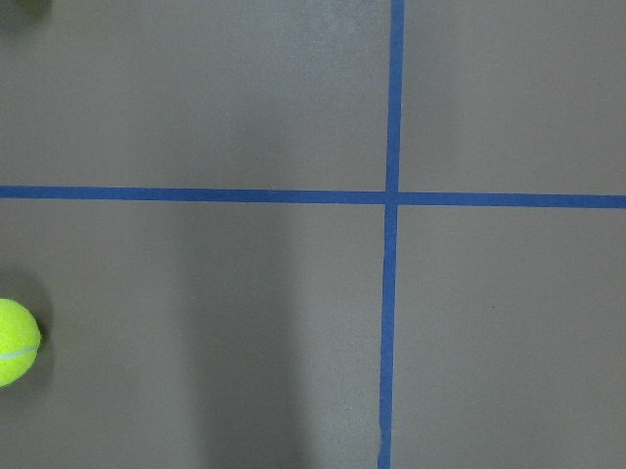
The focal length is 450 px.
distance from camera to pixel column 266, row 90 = 35.8 centimetres
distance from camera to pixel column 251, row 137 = 36.0 centimetres
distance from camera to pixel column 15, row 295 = 37.5 centimetres
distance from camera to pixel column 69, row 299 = 37.3 centimetres
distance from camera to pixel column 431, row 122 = 35.3 centimetres
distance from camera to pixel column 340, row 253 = 36.1 centimetres
